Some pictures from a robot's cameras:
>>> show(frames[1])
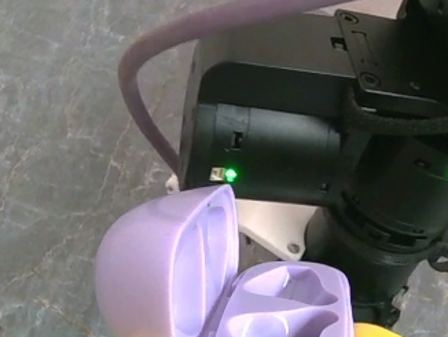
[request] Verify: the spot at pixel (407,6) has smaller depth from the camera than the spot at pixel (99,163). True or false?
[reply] True
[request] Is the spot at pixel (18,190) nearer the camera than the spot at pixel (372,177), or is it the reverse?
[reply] The spot at pixel (372,177)
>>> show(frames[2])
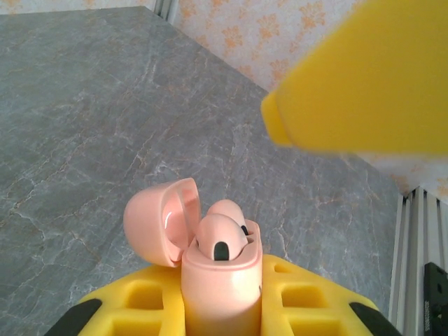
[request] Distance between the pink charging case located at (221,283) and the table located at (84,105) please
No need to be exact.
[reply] 0.38 m
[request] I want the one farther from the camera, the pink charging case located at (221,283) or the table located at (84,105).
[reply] The table
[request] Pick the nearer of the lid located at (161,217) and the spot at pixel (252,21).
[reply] The lid located at (161,217)
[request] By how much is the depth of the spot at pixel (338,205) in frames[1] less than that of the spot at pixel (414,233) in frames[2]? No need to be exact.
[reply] 0.24 m
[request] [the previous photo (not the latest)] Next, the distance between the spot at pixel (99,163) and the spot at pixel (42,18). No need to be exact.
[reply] 0.20 m
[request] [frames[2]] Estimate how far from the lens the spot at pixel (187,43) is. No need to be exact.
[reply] 0.61 m
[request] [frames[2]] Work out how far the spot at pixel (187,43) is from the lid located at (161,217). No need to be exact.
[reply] 0.62 m
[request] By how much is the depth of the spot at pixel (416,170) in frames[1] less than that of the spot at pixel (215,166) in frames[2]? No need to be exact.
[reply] 0.19 m
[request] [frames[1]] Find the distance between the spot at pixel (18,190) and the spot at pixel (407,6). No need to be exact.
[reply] 0.30 m
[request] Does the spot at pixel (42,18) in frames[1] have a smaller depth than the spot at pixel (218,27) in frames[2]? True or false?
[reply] True
